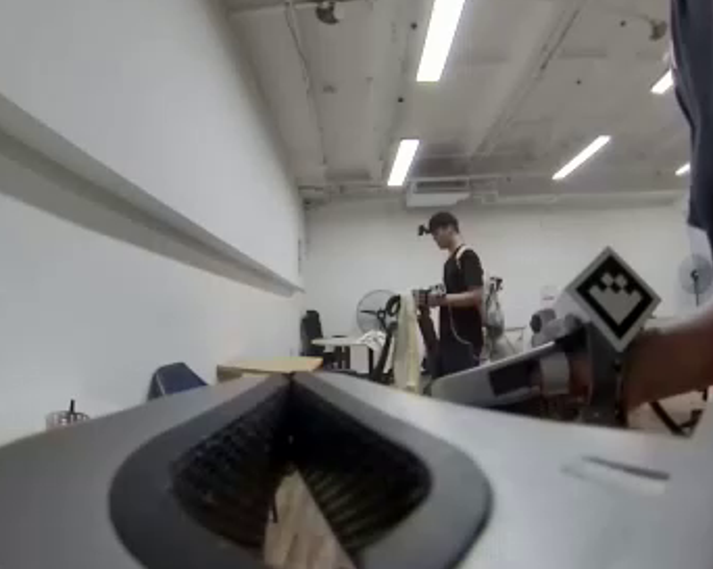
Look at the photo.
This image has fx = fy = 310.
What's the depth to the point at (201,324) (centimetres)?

169.6 cm

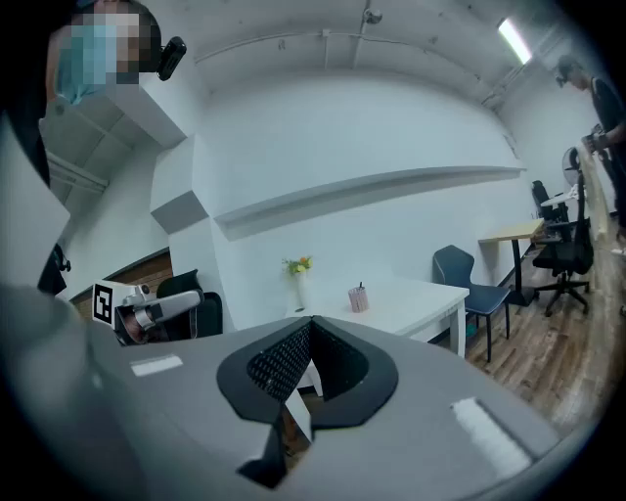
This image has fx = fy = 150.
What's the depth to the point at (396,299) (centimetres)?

62.8 cm

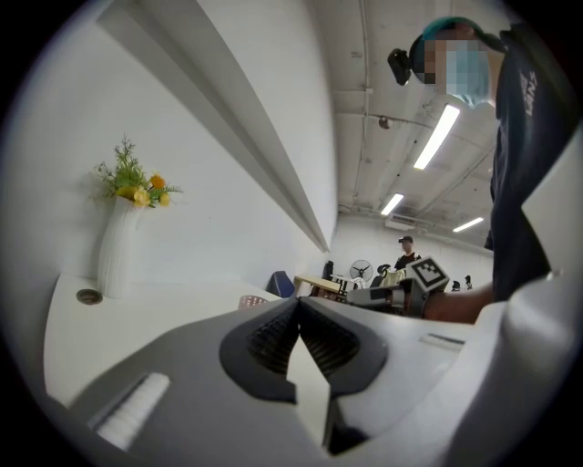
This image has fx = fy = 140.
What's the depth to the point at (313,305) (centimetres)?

9.3 cm

